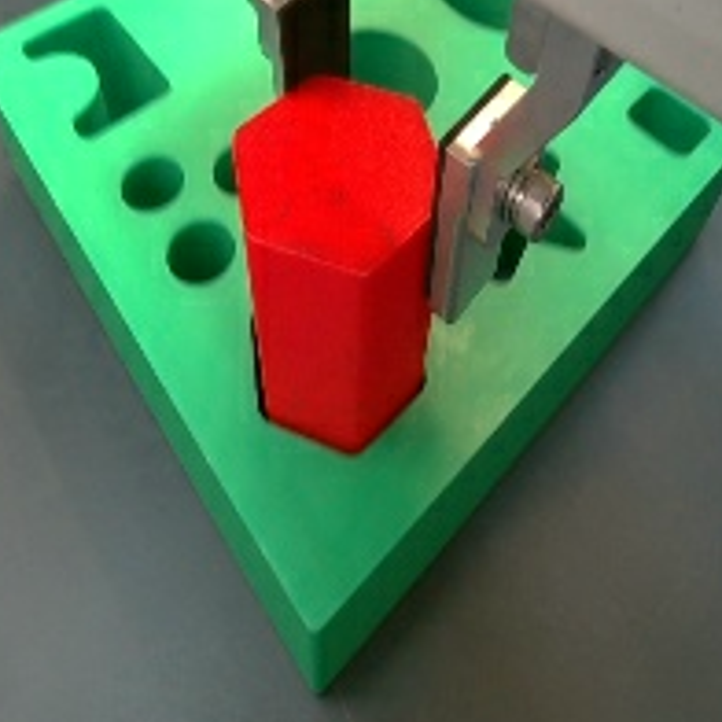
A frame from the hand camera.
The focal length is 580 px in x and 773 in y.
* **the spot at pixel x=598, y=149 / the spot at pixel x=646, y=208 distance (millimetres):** 25
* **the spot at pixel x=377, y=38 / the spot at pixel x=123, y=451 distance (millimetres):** 161
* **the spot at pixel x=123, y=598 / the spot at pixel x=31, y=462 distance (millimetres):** 54
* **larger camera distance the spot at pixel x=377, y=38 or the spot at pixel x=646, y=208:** spot at pixel x=377, y=38
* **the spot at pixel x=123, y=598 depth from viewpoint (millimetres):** 180
